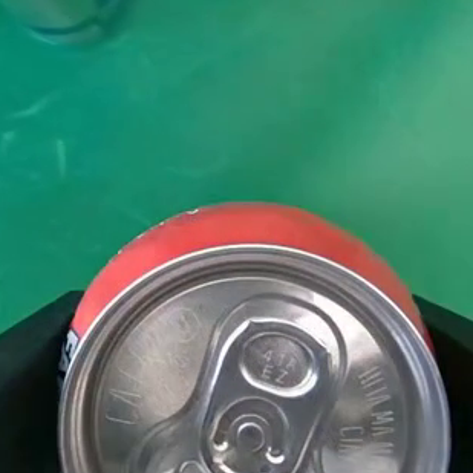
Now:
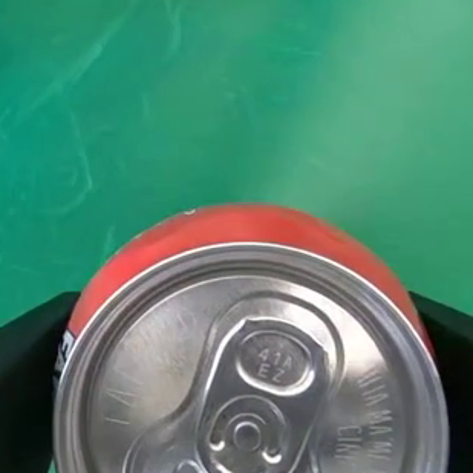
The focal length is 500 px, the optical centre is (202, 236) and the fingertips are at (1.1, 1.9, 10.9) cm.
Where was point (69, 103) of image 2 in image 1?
[217, 75]
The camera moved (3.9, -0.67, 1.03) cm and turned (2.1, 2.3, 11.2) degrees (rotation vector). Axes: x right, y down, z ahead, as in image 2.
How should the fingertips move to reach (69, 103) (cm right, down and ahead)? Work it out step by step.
In image 1: (217, 75)
Lens distortion: small
With the camera's turn undone = (217, 75) rotated by (-2.1, -2.3, -11.2) degrees = (168, 97)
Parallax in x = 168 − 69 = 99 px
Pixels from centre = 168 − 202 = -34 px
Depth = (focal length × move right − pixels from centre × move ahead) / parallax = (500 × 3.9 − (-34) × 1.03) / 99 = (1950 − (-35.02)) / 99 = 1985.02 / 99 = 20.1 cm
Right of the camera = (x − centre x) × depth / focal length = (69 − 202) × 20.1 / 500 = -5.3 cm
Down from the camera = (y − centre y) × depth / focal length = (103 − 236) × 20.1 / 500 = -5.3 cm
Offset = (right, down, depth) − fingertips = (-5.3, -5.3, 20.1) − (1.1, 1.9, 10.9) = (-6.4, -7.2, 9.2) cm
Between the fingers? no
